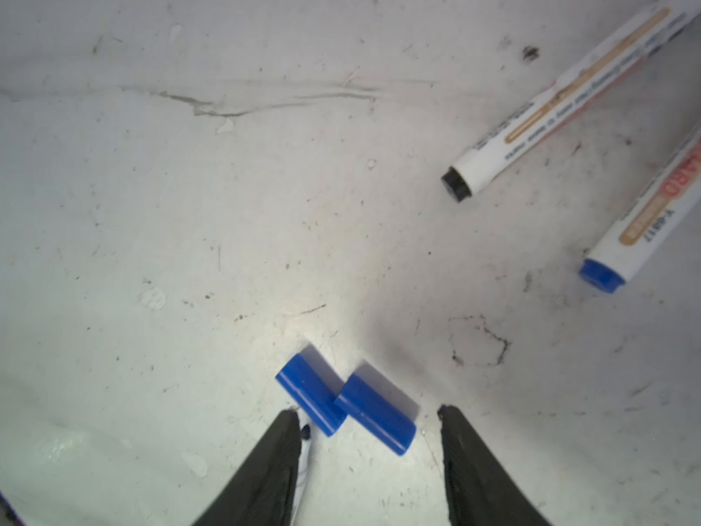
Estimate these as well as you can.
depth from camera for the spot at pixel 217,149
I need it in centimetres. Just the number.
14.9
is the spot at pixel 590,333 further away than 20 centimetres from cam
no
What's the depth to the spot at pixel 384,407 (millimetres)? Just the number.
124
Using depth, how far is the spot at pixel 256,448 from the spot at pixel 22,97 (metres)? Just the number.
0.245
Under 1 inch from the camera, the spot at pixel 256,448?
no
